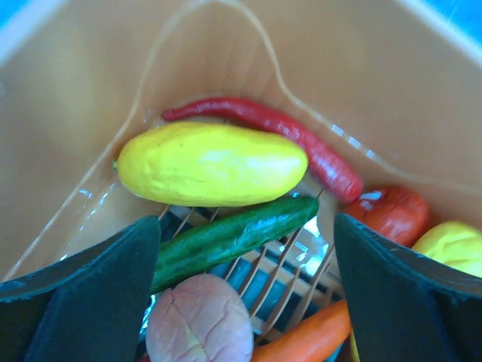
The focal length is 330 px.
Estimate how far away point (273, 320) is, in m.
0.24
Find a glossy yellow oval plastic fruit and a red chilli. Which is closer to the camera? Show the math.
Glossy yellow oval plastic fruit: at (194, 164), depth: about 18.9 cm
Red chilli: at (234, 108), depth: about 24.1 cm
Compare the depths: 18.9 < 24.1
Closer to the camera: glossy yellow oval plastic fruit
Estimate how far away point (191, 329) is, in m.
0.18
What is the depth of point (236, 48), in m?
0.19
